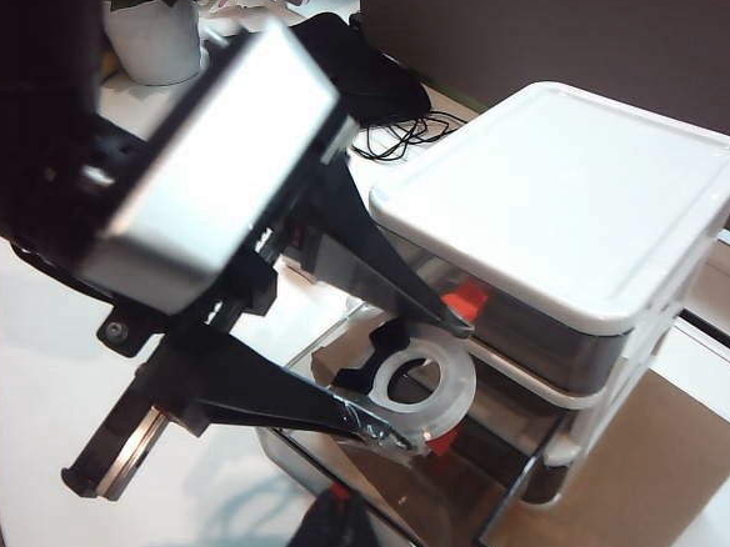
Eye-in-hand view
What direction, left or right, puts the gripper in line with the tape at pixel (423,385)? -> right
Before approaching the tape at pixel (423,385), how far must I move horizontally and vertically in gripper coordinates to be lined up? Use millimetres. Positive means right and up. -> [17, -68]
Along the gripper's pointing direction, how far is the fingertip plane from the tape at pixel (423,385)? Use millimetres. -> 112
